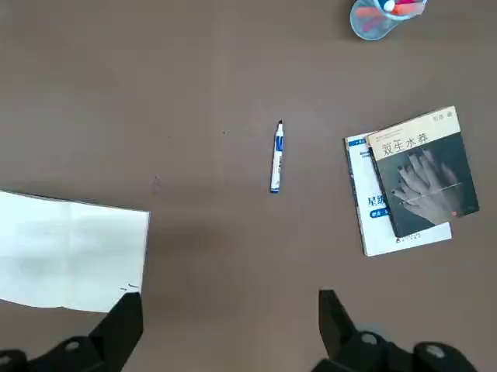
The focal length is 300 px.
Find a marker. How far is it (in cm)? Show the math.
Position in the image: (278, 139)
Edges: (274, 192), (280, 120)
Size in the image = √((280 - 274)² + (192 - 120)²) = 72 px
True size ≈ 13.8 cm
Depth = focal length × true size / size in the image = 300 × 13.8 / 72 = 57.5 cm
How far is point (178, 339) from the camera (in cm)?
60.6
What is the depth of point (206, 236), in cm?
58.7
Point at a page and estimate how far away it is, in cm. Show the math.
Position in the image: (106, 252)
Edges: (100, 311), (110, 207)
Size in the image = √((110 - 100)² + (311 - 207)²) = 104 px
True size ≈ 20.7 cm
Depth = focal length × true size / size in the image = 300 × 20.7 / 104 = 59.7 cm
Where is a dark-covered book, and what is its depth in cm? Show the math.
Position in the image: (423, 172)
Edges: (409, 120), (440, 223)
Size in the image = √((440 - 409)² + (223 - 120)²) = 108 px
True size ≈ 20.9 cm
Depth = focal length × true size / size in the image = 300 × 20.9 / 108 = 58.1 cm
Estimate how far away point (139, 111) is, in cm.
56.0
